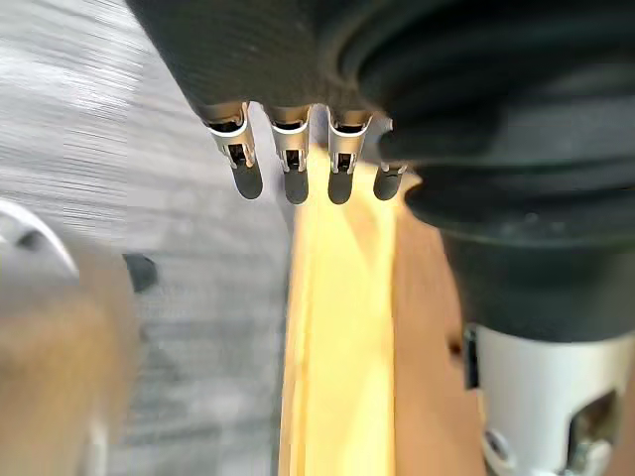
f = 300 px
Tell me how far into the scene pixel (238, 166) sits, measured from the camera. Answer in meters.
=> 0.154
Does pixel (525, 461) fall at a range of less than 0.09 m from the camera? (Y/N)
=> Y.
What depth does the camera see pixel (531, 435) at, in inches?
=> 2.4
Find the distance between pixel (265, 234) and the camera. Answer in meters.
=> 0.580
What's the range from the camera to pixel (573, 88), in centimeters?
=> 4.1
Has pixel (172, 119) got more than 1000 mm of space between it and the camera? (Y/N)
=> N.
